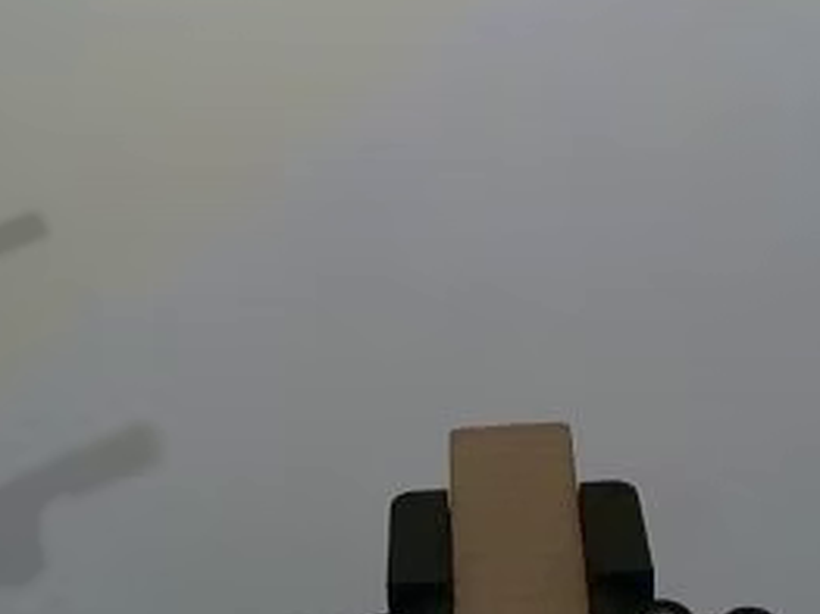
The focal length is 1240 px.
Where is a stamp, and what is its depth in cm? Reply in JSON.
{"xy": [524, 596], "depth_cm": 15.6}
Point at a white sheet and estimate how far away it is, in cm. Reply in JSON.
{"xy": [737, 302], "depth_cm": 27.8}
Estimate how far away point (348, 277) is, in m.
0.292
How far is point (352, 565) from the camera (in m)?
0.233
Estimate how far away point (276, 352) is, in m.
0.276
